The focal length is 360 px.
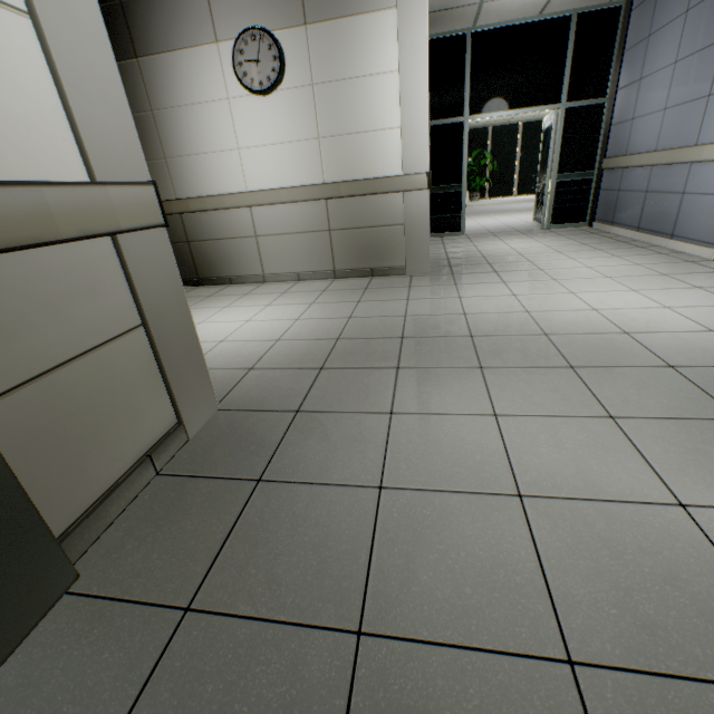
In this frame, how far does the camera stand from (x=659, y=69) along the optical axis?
15.5 feet

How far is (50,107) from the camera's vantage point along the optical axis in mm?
1147

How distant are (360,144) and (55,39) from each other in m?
3.36

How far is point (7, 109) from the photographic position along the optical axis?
1.03 meters

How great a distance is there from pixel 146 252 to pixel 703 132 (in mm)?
5780

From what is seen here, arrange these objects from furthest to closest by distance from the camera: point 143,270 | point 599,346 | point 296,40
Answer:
point 296,40, point 599,346, point 143,270

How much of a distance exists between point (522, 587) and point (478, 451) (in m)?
0.57

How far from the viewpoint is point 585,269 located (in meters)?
4.01

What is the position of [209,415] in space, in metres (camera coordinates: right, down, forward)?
(-0.79, 0.31, 1.92)

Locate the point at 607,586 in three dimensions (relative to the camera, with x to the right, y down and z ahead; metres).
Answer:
(0.68, 0.63, 0.97)

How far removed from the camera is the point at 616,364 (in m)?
2.05

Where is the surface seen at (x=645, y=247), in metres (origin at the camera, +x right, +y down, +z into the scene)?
(3.84, -1.46, 4.76)

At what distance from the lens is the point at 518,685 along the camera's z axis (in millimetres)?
802

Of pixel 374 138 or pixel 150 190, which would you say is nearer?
pixel 150 190

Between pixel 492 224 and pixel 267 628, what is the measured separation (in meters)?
9.14

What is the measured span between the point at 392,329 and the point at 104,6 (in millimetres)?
4800

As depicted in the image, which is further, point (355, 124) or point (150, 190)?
point (355, 124)

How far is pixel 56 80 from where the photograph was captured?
1.16 metres

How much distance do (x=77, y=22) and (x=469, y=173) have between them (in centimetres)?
1956

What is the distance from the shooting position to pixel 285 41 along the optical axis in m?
3.74

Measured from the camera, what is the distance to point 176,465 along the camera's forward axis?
160cm

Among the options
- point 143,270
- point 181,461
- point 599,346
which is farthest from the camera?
point 599,346
